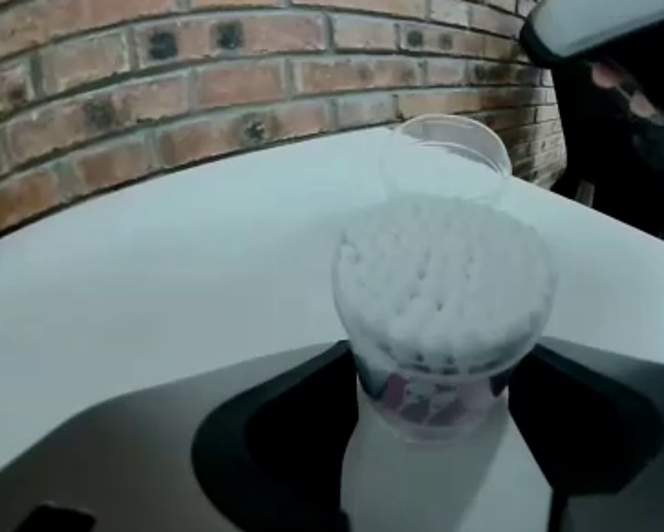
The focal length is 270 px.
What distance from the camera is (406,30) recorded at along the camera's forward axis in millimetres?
334

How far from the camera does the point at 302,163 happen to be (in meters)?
0.317

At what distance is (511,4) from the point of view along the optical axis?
350 mm

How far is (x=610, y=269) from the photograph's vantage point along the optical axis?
0.404 ft

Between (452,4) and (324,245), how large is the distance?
0.506 m

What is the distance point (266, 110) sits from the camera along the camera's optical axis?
0.341 metres

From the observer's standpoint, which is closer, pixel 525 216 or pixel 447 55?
pixel 525 216

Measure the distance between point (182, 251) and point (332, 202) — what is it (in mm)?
124

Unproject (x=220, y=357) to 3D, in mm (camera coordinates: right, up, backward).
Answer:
(-55, -44, -140)

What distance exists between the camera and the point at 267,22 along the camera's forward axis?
0.899 feet

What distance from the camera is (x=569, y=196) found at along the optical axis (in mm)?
553

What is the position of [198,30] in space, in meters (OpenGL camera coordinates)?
(-0.176, 0.251, -0.253)

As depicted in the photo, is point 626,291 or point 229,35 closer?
point 626,291

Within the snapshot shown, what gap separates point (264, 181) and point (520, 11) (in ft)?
2.285

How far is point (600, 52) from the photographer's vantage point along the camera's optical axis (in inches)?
1.75

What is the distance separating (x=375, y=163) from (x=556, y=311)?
0.788 feet

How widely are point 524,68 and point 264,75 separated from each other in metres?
0.649

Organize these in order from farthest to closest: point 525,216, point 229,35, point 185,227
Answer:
1. point 229,35
2. point 185,227
3. point 525,216

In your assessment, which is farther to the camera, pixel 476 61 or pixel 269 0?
pixel 476 61

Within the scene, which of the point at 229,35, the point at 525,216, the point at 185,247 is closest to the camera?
the point at 525,216

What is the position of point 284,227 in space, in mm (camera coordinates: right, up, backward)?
(-37, 29, -220)

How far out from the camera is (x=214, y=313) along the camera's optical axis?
162mm

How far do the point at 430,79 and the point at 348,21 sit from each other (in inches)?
7.56
